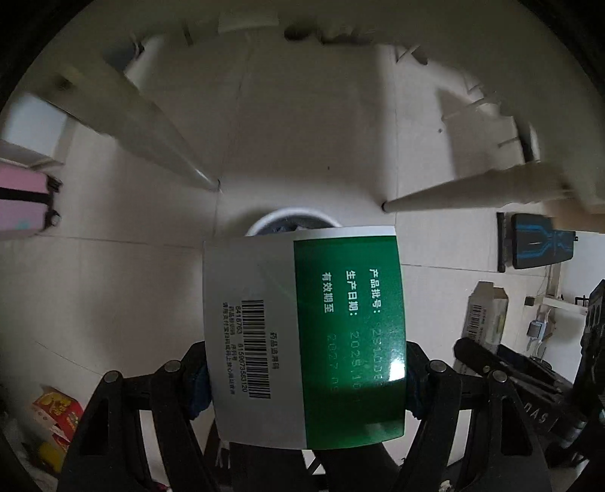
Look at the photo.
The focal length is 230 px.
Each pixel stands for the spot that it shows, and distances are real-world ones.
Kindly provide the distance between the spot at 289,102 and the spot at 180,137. 49.5 cm
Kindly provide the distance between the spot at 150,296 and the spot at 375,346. 78.8 cm
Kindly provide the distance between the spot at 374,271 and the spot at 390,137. 81.6 cm
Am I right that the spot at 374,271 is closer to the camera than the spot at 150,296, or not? Yes
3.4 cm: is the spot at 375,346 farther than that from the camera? Yes
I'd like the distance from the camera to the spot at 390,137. 71.3 cm
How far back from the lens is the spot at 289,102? 65.9 cm
